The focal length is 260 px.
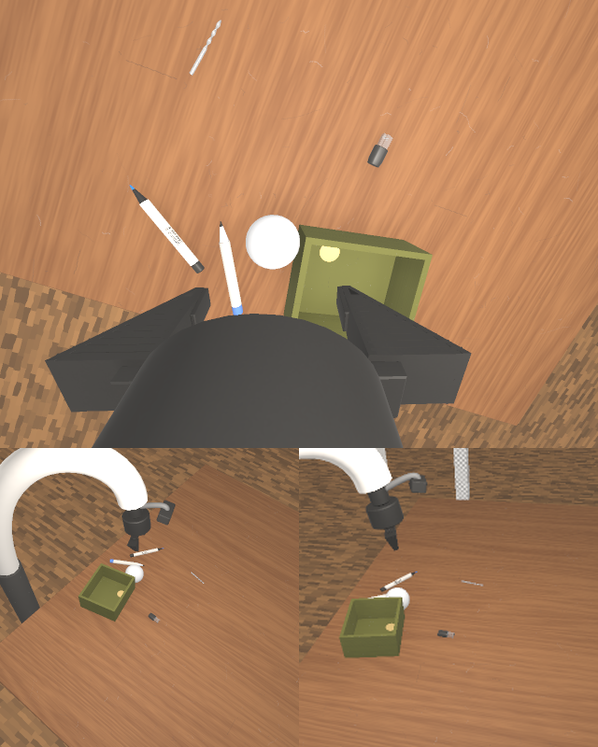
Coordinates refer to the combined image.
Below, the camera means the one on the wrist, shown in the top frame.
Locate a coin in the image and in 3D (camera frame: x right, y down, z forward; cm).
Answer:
(329, 253), at (3.8, 3.7, 31.9)

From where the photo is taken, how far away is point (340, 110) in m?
0.290

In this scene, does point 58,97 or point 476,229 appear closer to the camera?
point 58,97

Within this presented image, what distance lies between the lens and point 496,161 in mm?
324

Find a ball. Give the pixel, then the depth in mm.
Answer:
[271, 242], 252 mm

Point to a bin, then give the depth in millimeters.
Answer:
(354,271), 330 millimeters

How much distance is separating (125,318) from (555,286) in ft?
4.629

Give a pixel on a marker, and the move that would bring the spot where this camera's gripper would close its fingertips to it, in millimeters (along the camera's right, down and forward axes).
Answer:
(230, 271), offset (-68, 21, 174)

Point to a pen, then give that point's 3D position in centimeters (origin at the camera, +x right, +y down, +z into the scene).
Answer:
(169, 231), at (-14.6, 0.9, 28.6)

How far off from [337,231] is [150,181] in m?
0.222

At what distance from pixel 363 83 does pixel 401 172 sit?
0.111 metres

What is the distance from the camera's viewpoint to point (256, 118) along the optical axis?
0.282 metres

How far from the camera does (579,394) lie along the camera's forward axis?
60.97 inches

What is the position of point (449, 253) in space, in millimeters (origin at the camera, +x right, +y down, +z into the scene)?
(201, 40, 344)

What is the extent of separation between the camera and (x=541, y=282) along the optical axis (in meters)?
0.370

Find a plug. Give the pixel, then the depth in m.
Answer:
[380,150], 0.293 m

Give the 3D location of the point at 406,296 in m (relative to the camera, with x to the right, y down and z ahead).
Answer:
(0.125, 0.084, 0.296)

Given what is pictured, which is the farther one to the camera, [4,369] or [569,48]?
[4,369]

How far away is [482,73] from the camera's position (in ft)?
0.983

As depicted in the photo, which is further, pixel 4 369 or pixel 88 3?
pixel 4 369

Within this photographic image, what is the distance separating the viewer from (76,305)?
109.8cm

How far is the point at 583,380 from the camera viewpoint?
60.22 inches

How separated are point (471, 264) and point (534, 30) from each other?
28.8 cm
